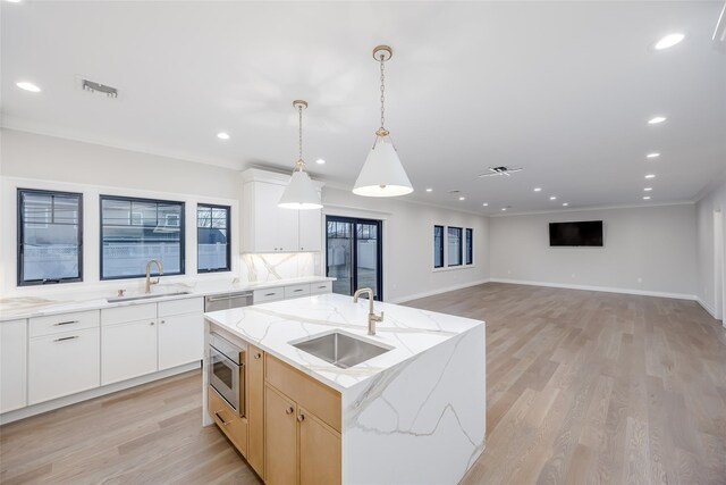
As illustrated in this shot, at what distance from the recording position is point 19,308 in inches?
105

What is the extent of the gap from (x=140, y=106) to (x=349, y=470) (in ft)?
10.4

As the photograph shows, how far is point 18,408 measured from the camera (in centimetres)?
251

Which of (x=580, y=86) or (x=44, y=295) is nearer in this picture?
(x=580, y=86)

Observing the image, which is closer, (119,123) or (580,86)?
(580,86)

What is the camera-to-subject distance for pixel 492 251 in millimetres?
11422

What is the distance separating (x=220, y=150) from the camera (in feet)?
12.7

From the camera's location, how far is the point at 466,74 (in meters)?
2.14

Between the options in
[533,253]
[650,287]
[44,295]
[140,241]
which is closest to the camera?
[44,295]

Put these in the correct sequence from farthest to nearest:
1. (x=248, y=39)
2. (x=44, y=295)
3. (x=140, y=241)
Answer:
1. (x=140, y=241)
2. (x=44, y=295)
3. (x=248, y=39)

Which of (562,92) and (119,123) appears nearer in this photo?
(562,92)

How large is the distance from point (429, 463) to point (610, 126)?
3.49 meters

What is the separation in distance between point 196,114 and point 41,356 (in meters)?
2.50

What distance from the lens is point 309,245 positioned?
16.0 ft

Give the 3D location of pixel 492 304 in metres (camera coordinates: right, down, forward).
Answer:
(3.13, 1.50, 7.24)

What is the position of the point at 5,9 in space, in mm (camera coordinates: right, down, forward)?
(-1834, -1192, 1542)

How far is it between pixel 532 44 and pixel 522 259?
10.1 metres

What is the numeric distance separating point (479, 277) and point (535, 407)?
332 inches

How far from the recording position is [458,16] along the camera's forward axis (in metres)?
1.60

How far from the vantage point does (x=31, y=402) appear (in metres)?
2.56

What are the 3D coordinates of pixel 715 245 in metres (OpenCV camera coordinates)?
(6.96, 0.07, 5.95)

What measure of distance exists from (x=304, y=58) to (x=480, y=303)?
6.85m

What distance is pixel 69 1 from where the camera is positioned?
1521 mm
